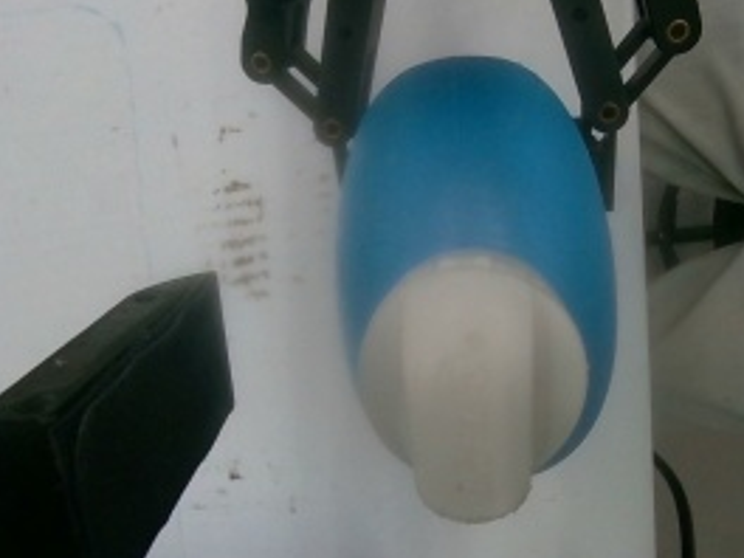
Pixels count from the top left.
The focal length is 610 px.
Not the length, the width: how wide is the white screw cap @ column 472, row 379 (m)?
about 0.033 m
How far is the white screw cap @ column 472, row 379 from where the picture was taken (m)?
about 0.083 m
